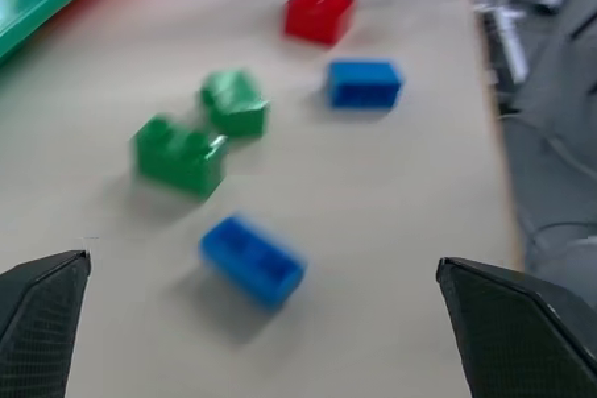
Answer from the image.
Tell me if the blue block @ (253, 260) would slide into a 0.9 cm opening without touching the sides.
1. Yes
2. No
2

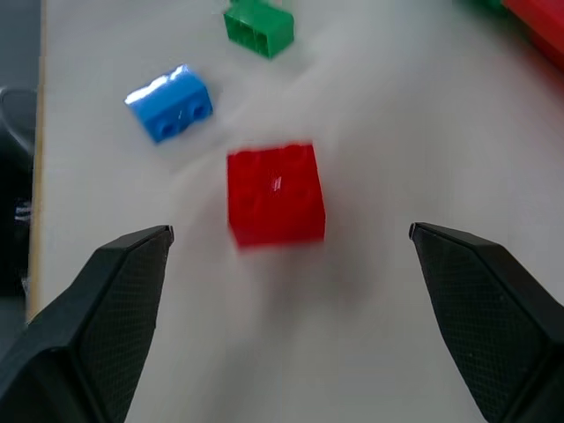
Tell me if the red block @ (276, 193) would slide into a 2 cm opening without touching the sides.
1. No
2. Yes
1

